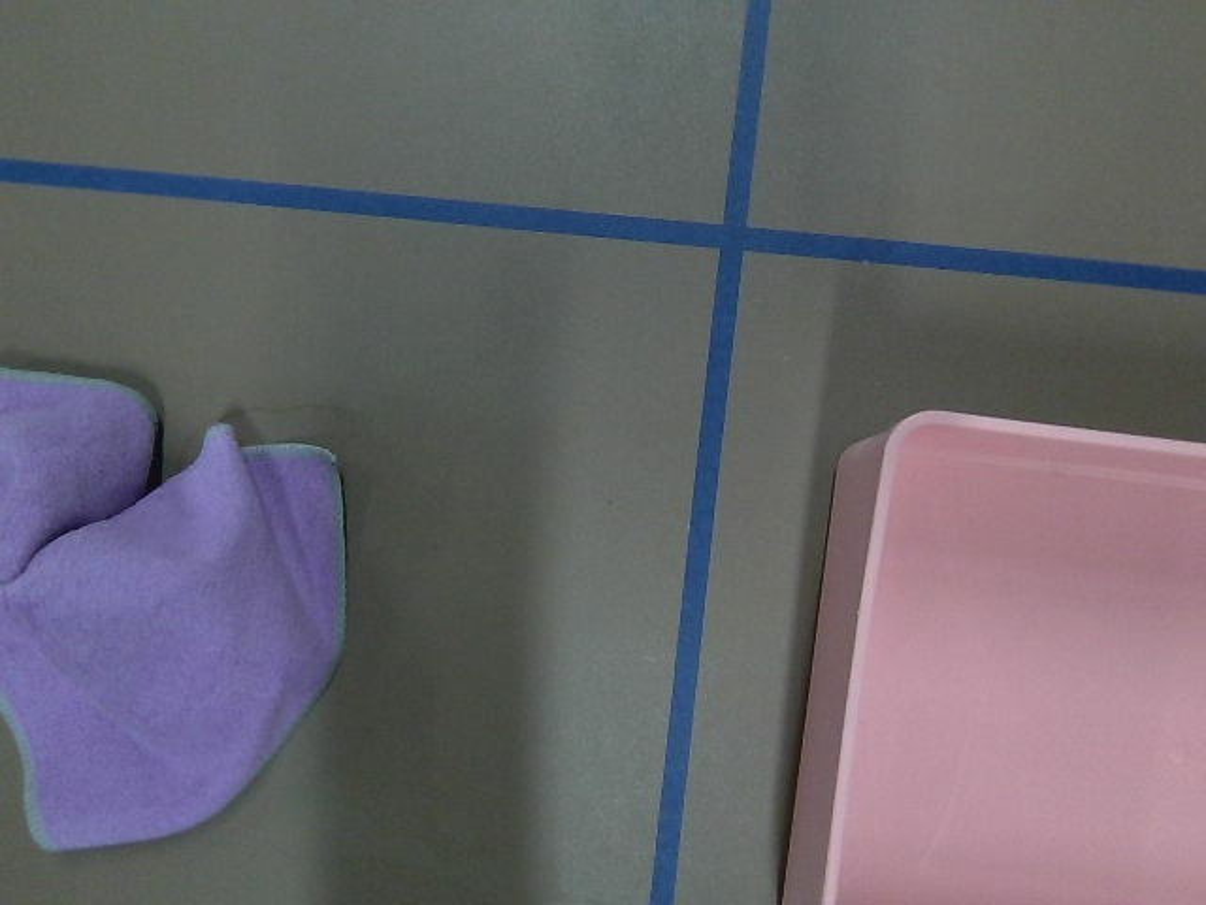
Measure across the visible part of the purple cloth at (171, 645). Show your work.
Physical span ~ 15.0 cm
Edges: (168, 480), (176, 829)
Span in pixels = sqrt((176 - 168)**2 + (829 - 480)**2) = 349 px
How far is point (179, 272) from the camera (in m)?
0.379
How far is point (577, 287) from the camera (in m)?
0.371
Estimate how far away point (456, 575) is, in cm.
37.5
